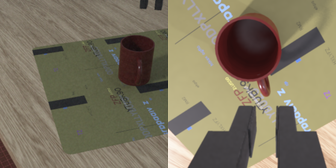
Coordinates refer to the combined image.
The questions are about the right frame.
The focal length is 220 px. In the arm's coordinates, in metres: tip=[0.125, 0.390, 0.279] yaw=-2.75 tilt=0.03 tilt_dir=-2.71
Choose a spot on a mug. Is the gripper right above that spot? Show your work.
Mug: at (249, 49)
Going straight down, the gripper lands at: (269, 59)
Error right in the picture ≈ -0.030 m
Error up in the picture ≈ 0.017 m
Picture right, in the arm's axes = (cos(yaw), sin(yaw)) = (cos(-2.75), sin(-2.75)) = (-0.924, -0.382)
Picture up, in the arm's axes = (-sin(yaw), cos(yaw)) = (0.382, -0.924)
Move = error right × picture right + error up × picture up = -0.030 × (-0.924, -0.382) + 0.017 × (0.382, -0.924) = (0.034, -0.004) m
New position = tip + move = (0.125, 0.390) + (0.034, -0.004) = (0.159, 0.386) m
Distance to move = √(0.034² + (-0.004)²) = 0.034 m
Lined up (within 0.02 m)? 0.034 ≥ 0.02, so no
